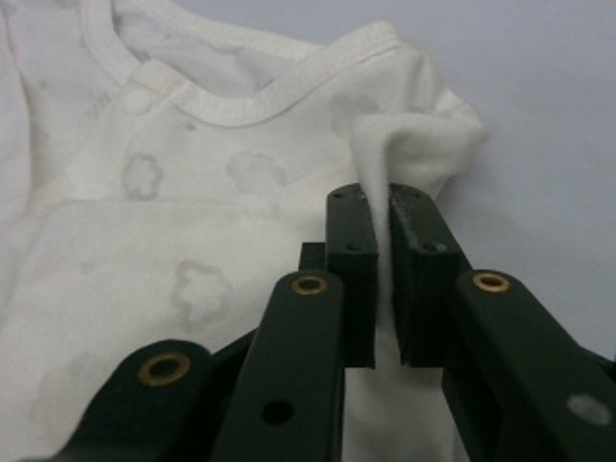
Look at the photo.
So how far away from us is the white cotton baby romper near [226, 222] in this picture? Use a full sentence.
From the lens, the white cotton baby romper near [226, 222] is about 0.100 metres away.
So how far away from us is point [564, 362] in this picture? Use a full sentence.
From the lens, point [564, 362] is about 0.053 metres away.
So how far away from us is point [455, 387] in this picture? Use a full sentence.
From the lens, point [455, 387] is about 0.074 metres away.
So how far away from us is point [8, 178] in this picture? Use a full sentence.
From the lens, point [8, 178] is about 0.126 metres away.
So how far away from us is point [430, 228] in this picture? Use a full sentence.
From the lens, point [430, 228] is about 0.081 metres away.
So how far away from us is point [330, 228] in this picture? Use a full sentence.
From the lens, point [330, 228] is about 0.086 metres away.
